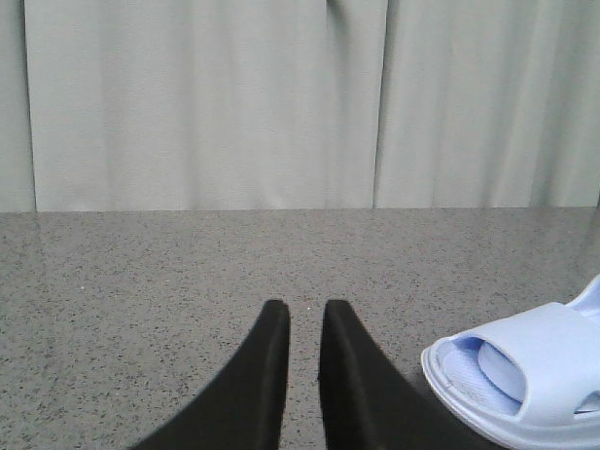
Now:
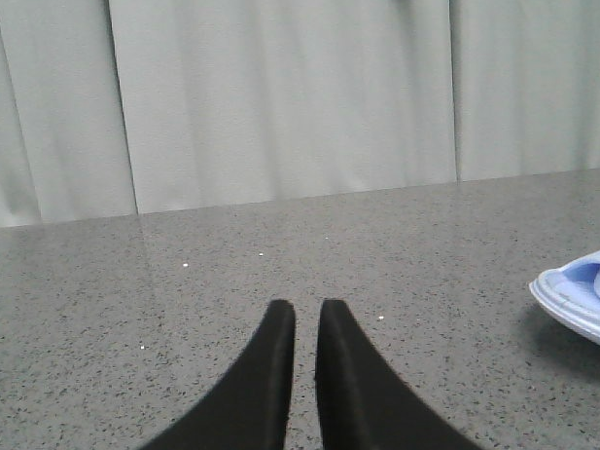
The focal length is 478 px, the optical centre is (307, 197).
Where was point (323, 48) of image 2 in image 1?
[256, 61]
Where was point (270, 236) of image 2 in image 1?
[181, 256]
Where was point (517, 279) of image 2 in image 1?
[414, 332]
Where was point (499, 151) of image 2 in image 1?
[414, 183]
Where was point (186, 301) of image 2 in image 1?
[78, 335]
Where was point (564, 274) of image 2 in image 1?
[453, 342]
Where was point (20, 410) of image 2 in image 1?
out of view
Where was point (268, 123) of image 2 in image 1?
[192, 130]
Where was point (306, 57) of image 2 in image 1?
[238, 68]
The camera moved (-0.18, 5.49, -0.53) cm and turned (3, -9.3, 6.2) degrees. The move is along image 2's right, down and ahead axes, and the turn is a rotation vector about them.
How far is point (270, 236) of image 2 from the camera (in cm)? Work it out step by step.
Match in image 1: (181, 256)
Lens distortion: small
With the camera's turn undone = (181, 256) rotated by (-3, 9.3, -6.2) degrees = (269, 289)
Disparity in y = 289 − 236 = 53 px
Pixels from centre = 289 − 197 = 92 px
Depth = (focal length × move down − pixels from centre × move ahead) ÷ disparity = (478 × 5.49 − 92 × (-0.53)) ÷ 53 = (2624.22 − (-48.76)) ÷ 53 = 2672.98 ÷ 53 = 50.4 cm
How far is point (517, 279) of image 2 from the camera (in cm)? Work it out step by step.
Match in image 1: (414, 332)
Lens distortion: small
With the camera's turn undone = (414, 332) rotated by (-3, 9.3, -6.2) degrees = (519, 350)
Disparity in y = 350 − 279 = 71 px
Pixels from centre = 350 − 197 = 153 px
Depth = (focal length × move down − pixels from centre × move ahead) ÷ disparity = (478 × 5.49 − 153 × (-0.53)) ÷ 71 = (2624.22 − (-81.09)) ÷ 71 = 2705.31 ÷ 71 = 38.1 cm
